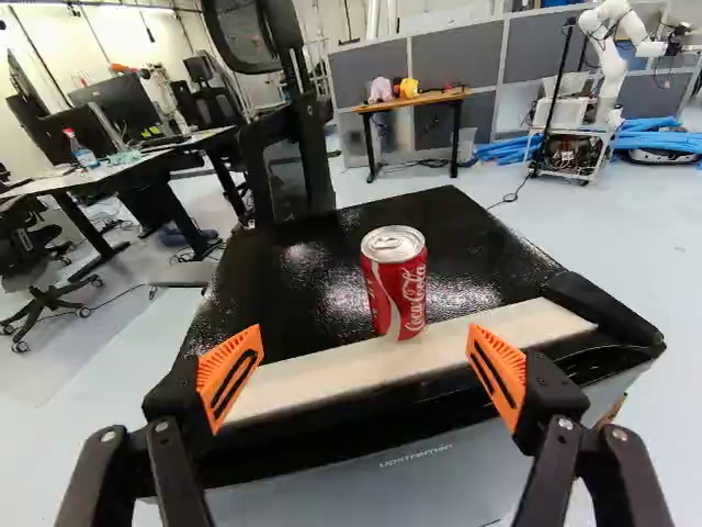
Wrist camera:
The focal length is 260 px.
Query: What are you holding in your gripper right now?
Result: Nothing; the gripper is empty.
Query: Is it the case that the surface at (472,262) is closer to the camera than the surface at (552,221)? Return JSON.
Result: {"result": true}
Query: Guess how far the office chair near (287,153) is from the lens. In metres, please. Return JSON.
Result: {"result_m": 0.667}
Query: Depth check: which is nearer the camera, the surface at (457,104) or the red soda can near (394,282)? Return JSON.
Result: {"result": "red soda can near (394,282)"}
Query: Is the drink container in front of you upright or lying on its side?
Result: Upright.
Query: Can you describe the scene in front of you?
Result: A red Coca-Cola can stands near the edge of a glossy black surface with a pale strip along its front, between my two orange gripper fingers. Behind it is a workspace with desks, monitors, office chairs and grey partitions. A white robot arm and some blue hoses are at the back right.
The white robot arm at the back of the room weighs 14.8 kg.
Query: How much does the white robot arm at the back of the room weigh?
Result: 14.8 kg
